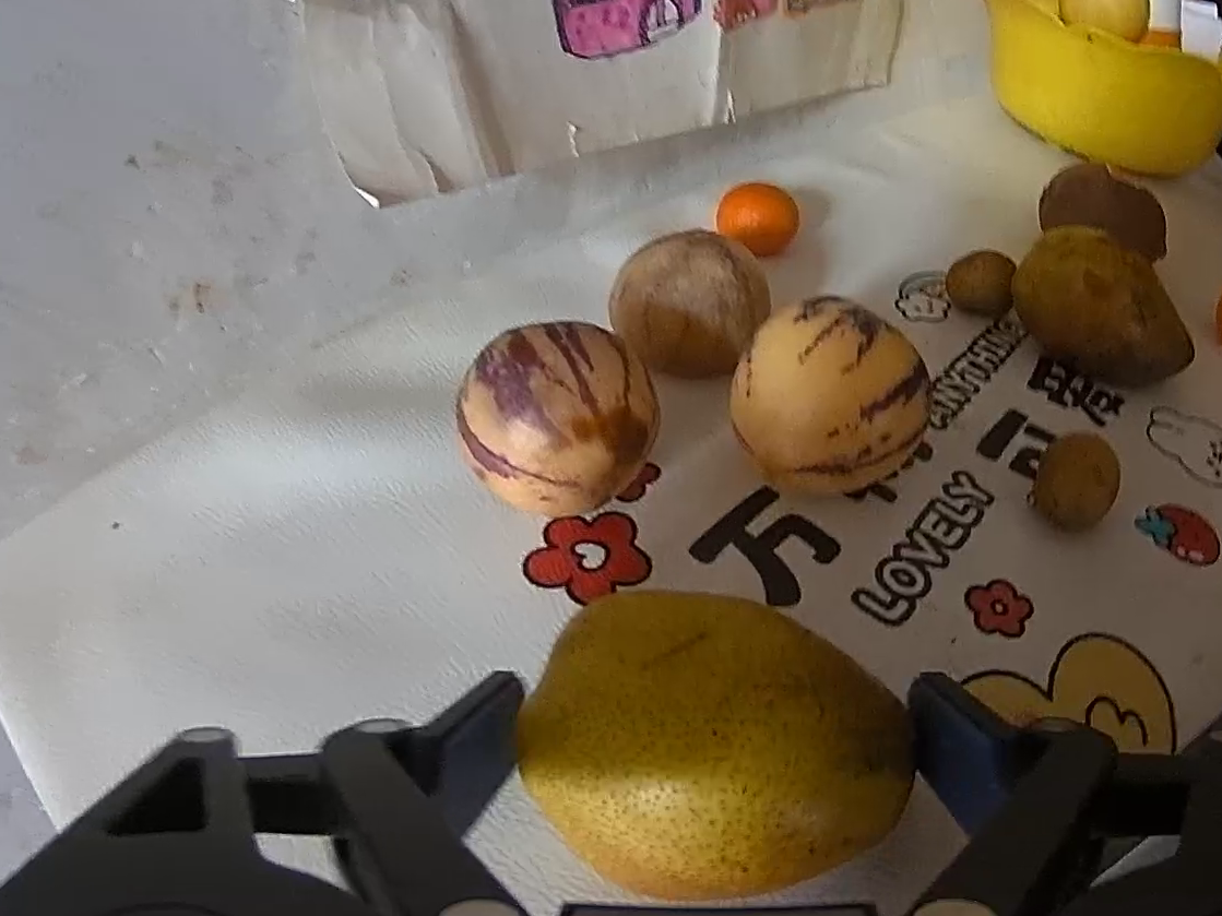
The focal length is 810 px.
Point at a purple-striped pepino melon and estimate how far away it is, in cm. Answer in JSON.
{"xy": [555, 406], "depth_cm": 18.0}
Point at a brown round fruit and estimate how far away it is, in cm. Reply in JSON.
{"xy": [1077, 485], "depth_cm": 20.9}
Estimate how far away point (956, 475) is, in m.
0.24
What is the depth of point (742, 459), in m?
0.23
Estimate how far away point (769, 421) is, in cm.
20.0
